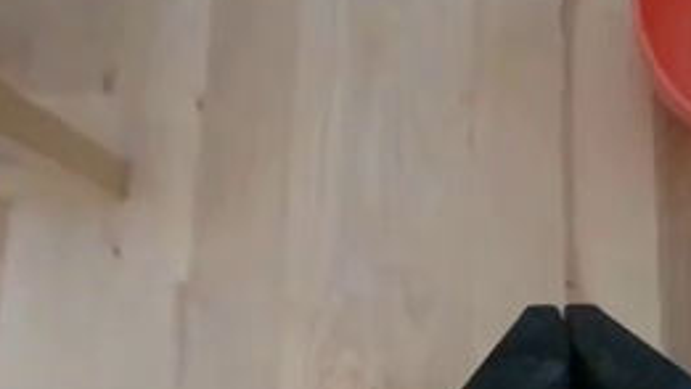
d(the point at 634,112, the point at 620,75) (millimeters): 21
distance between the point at 342,54 and the point at 451,369 (millimeters): 173
camera-to-point at 663,377 distance (millimeters): 76
Distance (the point at 549,258, the point at 663,377) (millimeters): 351
depth at the point at 451,369 (millimeters): 416
the point at 634,112 distance from lens (millimeters): 428
